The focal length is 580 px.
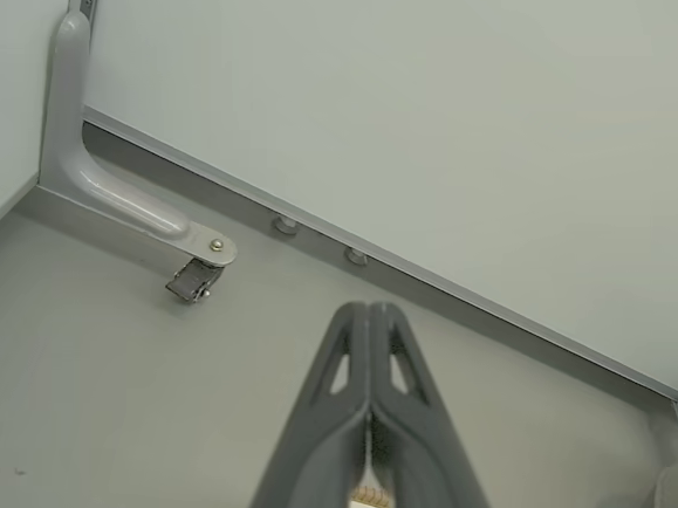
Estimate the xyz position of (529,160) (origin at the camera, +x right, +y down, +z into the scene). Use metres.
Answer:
(0.215, -0.105, 0.638)

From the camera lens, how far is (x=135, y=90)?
65.3 cm

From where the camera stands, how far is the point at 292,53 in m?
0.60

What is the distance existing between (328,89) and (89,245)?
12.59 inches

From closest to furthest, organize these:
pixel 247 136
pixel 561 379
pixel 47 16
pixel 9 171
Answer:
pixel 47 16
pixel 9 171
pixel 247 136
pixel 561 379

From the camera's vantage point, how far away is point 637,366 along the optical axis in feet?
2.69

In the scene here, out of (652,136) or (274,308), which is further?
(274,308)

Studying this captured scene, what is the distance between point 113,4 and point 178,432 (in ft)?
1.44

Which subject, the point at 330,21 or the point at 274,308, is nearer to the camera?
the point at 330,21

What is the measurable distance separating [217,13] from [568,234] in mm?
471

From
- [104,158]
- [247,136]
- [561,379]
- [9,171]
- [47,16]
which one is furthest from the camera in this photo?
[561,379]

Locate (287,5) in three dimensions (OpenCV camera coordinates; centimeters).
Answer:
(-4.9, -24.4, 57.0)

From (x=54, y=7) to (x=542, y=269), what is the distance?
600mm

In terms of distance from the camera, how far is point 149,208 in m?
0.60

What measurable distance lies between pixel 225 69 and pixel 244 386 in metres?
0.34

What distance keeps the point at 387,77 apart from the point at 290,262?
11.23 inches

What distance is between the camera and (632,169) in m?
0.63

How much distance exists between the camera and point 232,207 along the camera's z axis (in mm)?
796

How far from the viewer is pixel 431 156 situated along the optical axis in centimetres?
65.2

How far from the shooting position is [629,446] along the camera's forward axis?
0.82 m

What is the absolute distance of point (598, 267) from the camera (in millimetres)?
716

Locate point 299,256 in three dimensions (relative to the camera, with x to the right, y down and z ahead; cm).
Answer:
(-5.3, 0.3, 79.1)
